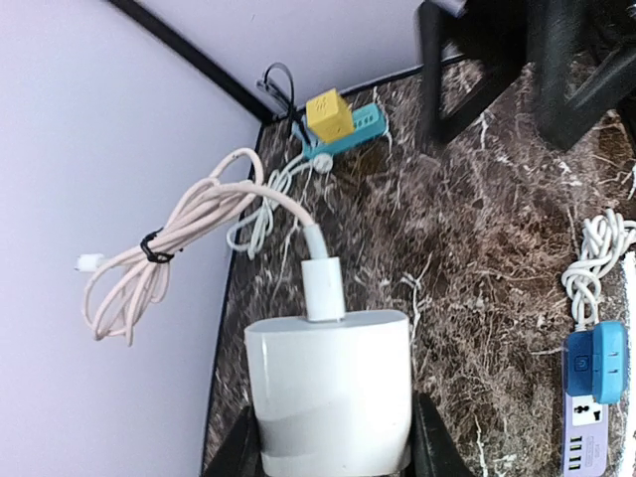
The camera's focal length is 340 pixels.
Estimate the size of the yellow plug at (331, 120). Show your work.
Physical size ≈ 8.4 cm
Opposite edges: (318, 95), (340, 138)
Apparent size = √((340 - 318)² + (138 - 95)²) = 48 px
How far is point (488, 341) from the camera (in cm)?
35.5
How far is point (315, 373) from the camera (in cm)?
7.4
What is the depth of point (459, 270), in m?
0.409
